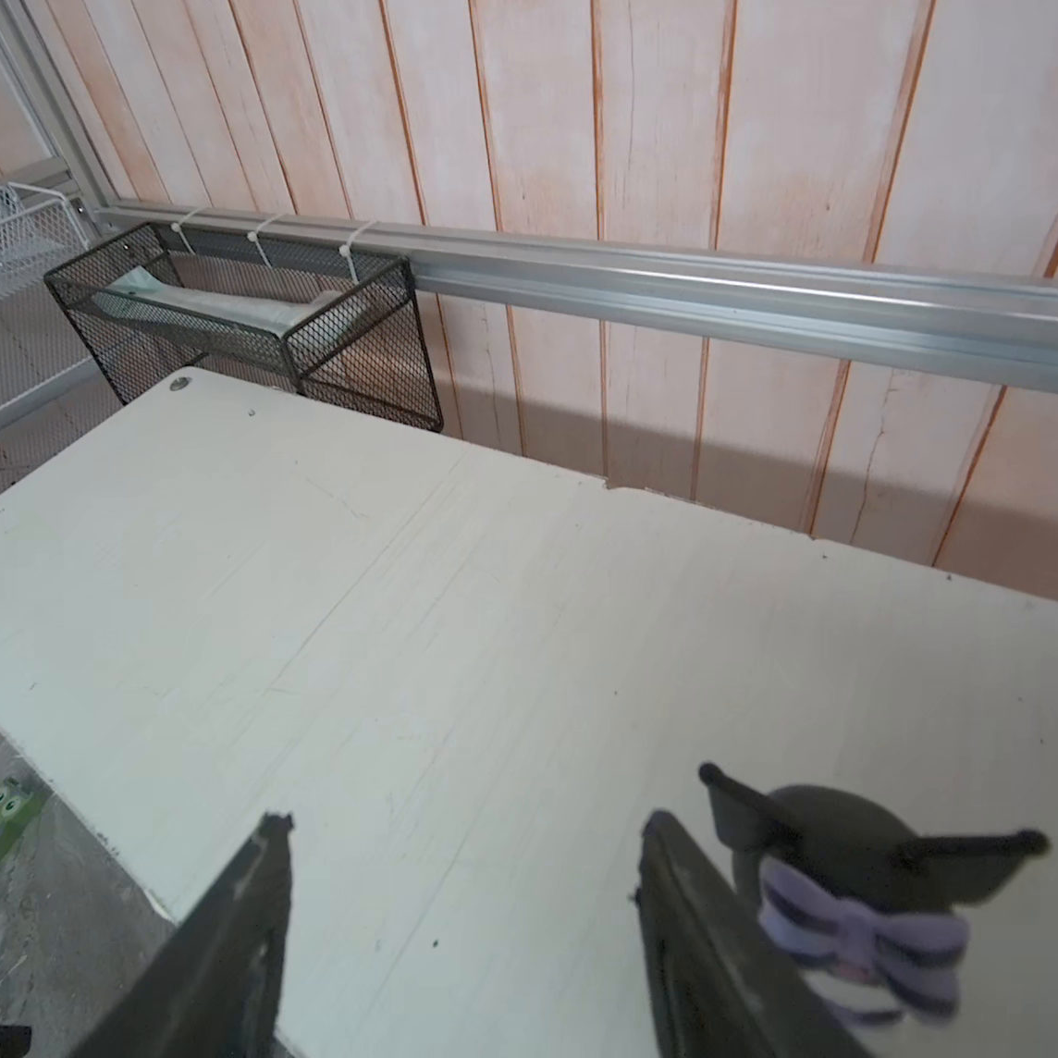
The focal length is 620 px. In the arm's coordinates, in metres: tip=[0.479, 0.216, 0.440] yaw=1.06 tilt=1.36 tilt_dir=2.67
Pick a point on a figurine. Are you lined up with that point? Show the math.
Figurine: at (861, 870)
Where the gripper would land, going straight down: (537, 1010)
Error right in the picture: about 0.063 m
Error up in the picture: about 0.004 m
Picture right, in the arm's axes = (cos(yaw), sin(yaw)) = (cos(1.06), sin(1.06)) = (0.489, 0.872)
Picture up, in the arm's axes = (-sin(yaw), cos(yaw)) = (-0.872, 0.489)
Move = error right * picture right + error up * picture up = 0.063 * (0.489, 0.872) + 0.004 * (-0.872, 0.489) = (0.027, 0.057) m
New position = tip + move = (0.479, 0.216) + (0.027, 0.057) = (0.506, 0.273) m
Distance to move = sqrt(0.027^2 + 0.057^2) = 0.063 m
Lined up (within 0.02 m)? 0.063 >= 0.02, so no
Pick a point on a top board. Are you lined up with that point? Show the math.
Top board: at (389, 574)
Where the gripper would land, going straight down: (537, 1010)
Error right in the picture: about -0.049 m
Error up in the picture: about 0.133 m
Picture right, in the arm's axes = (cos(yaw), sin(yaw)) = (cos(1.06), sin(1.06)) = (0.489, 0.872)
Picture up, in the arm's axes = (-sin(yaw), cos(yaw)) = (-0.872, 0.489)
Move = error right * picture right + error up * picture up = -0.049 * (0.489, 0.872) + 0.133 * (-0.872, 0.489) = (-0.140, 0.022) m
New position = tip + move = (0.479, 0.216) + (-0.140, 0.022) = (0.339, 0.238) m
Distance to move = sqrt((-0.140)^2 + 0.022^2) = 0.142 m
Lined up (within 0.02 m)? 0.142 >= 0.02, so no
